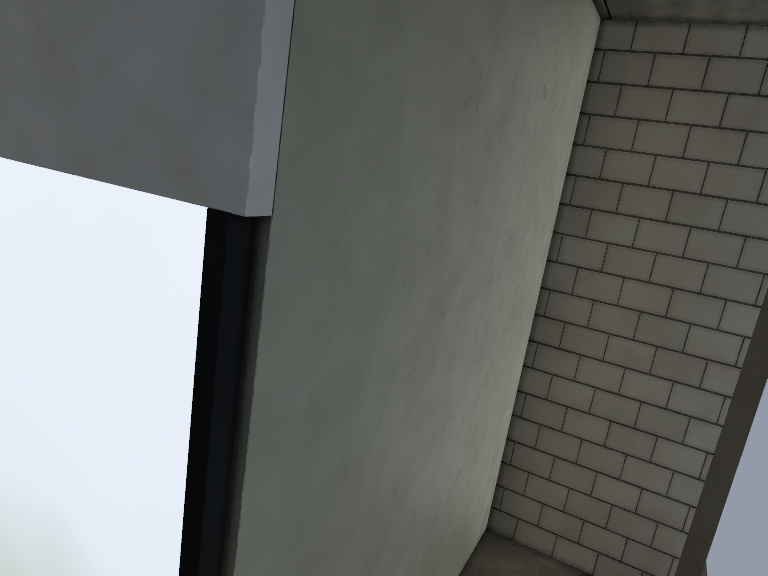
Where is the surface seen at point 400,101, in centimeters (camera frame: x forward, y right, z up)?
(149.1, 4.4, 49.7)

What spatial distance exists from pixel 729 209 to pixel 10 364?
3700 millimetres

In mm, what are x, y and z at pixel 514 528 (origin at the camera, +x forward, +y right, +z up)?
(4342, 1012, -1866)

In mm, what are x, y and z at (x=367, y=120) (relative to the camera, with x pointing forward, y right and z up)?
(1367, -40, 409)

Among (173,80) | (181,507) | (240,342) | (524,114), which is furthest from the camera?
(524,114)

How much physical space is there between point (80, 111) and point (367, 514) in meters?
1.568

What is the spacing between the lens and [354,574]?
2.058m

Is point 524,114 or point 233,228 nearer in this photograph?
point 233,228

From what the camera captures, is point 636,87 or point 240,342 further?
point 636,87

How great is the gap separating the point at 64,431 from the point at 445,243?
52.56 inches

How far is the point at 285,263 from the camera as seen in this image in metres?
1.211

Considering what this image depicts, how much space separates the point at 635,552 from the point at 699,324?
1.691 m

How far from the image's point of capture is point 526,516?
4282 millimetres

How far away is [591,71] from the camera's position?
3639 mm

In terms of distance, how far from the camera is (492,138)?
88.28 inches

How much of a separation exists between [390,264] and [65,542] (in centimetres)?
120.9

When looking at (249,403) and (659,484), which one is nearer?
(249,403)

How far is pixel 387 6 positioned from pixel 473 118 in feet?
2.459

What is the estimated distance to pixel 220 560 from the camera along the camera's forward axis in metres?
1.339

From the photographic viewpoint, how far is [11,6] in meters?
1.294

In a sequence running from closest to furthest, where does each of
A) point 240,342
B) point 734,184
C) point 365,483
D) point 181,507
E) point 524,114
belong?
point 240,342 < point 181,507 < point 365,483 < point 524,114 < point 734,184

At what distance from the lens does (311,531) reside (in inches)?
64.91

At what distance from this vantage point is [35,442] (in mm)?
1569
